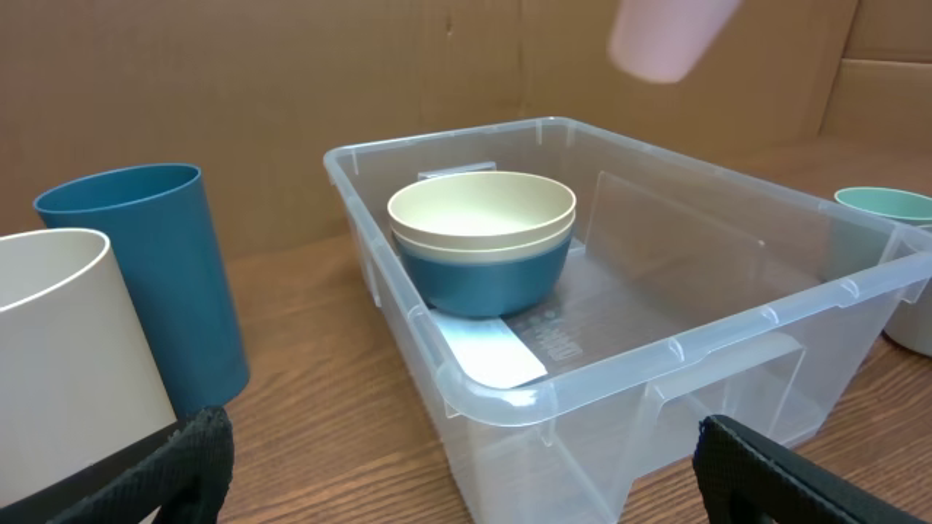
To line up with the white cup @ x=85, y=402, the gripper should sidestep left.
the white cup @ x=85, y=402 is the destination; in depth from the camera, the dark blue bowl @ x=471, y=290 goes closer
The white cup @ x=85, y=402, as compared with the dark blue bowl @ x=471, y=290, is found further to the left in the image.
In image terms, the vertical direction the dark blue bowl @ x=471, y=290 must move to reach the white cup @ x=85, y=402 is down.
